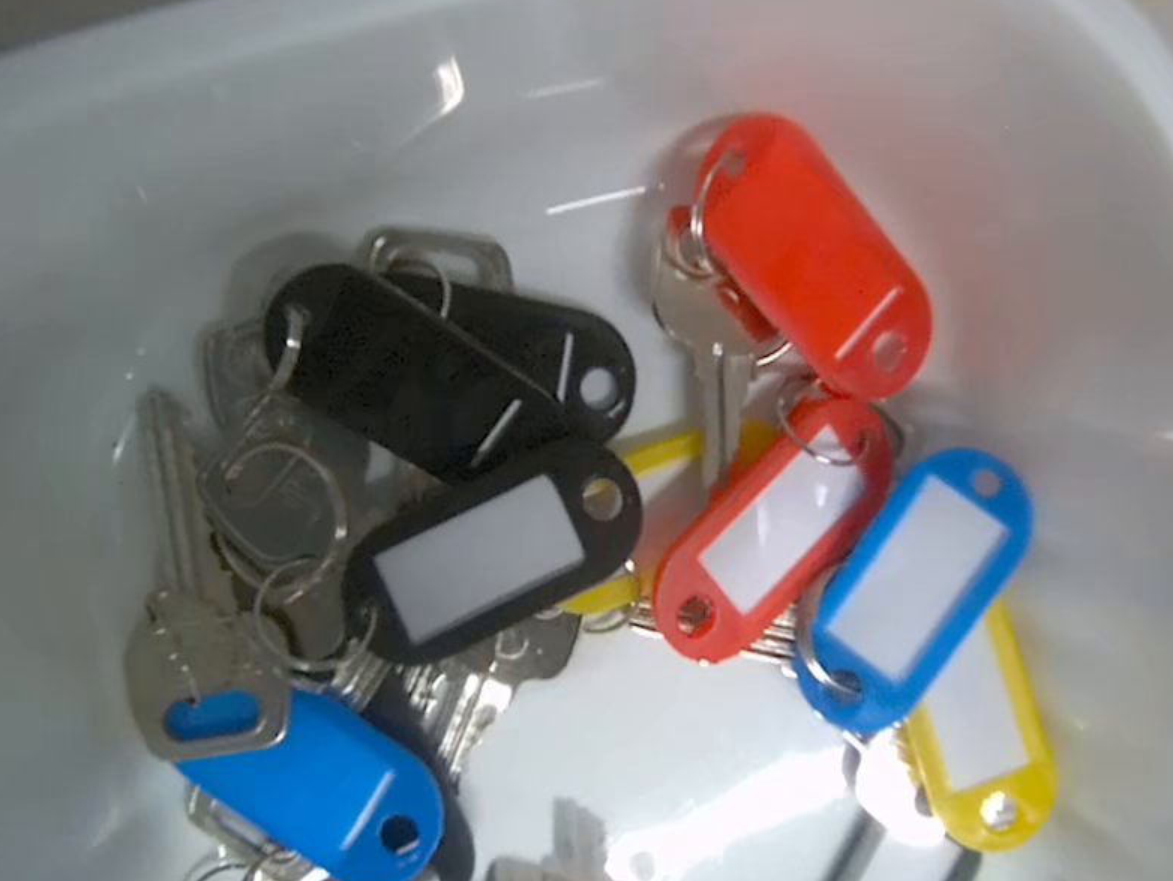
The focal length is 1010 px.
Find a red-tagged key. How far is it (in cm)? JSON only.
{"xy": [795, 239], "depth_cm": 15.2}
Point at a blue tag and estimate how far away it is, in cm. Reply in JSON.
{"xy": [336, 788], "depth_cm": 15.1}
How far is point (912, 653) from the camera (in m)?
0.159
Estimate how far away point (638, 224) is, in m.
0.164
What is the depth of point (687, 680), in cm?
17.3
